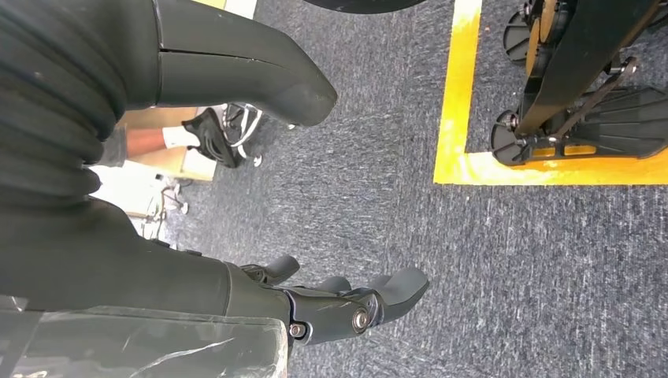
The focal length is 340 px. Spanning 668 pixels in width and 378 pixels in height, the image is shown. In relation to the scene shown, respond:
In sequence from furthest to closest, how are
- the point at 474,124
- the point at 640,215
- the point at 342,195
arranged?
the point at 342,195 > the point at 474,124 > the point at 640,215

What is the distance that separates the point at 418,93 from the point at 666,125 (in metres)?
0.413

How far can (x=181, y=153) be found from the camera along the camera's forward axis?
137.8 centimetres

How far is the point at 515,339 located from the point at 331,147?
611 millimetres

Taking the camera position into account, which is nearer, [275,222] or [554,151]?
[554,151]

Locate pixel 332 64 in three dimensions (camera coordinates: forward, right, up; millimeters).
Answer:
(996, -2, 379)

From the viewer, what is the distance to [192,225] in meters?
1.590

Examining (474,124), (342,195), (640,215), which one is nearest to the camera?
(640,215)

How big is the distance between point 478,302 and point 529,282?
0.289 ft

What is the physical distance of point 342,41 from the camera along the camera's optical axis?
98.3 cm

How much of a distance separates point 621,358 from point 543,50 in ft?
1.275

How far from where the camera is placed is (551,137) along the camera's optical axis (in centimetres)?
46.4

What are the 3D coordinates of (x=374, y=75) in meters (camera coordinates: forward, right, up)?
(0.851, 0.105, 0.298)

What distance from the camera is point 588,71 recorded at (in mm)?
294

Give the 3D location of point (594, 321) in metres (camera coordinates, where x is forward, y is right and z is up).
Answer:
(0.440, 0.343, -0.168)

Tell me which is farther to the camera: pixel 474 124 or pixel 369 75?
pixel 369 75

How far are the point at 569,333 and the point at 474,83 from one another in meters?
0.440

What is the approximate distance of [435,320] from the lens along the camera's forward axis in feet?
1.982

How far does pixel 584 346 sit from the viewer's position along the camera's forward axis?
0.443 metres

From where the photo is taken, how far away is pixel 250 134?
4.162 feet

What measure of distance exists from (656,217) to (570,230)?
0.298 feet

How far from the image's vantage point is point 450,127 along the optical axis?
659 mm

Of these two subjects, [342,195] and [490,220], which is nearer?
[490,220]
